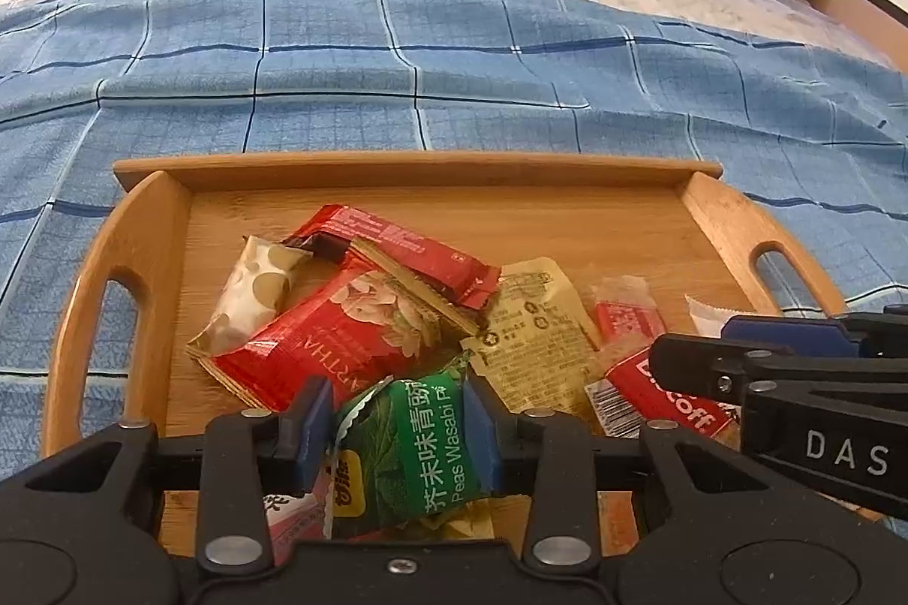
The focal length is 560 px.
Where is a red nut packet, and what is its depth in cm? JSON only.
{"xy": [469, 282], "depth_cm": 23.5}
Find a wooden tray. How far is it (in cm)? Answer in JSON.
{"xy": [660, 221], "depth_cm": 30.7}
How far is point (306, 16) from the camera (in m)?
0.448
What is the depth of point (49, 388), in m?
0.153
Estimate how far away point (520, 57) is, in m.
0.450
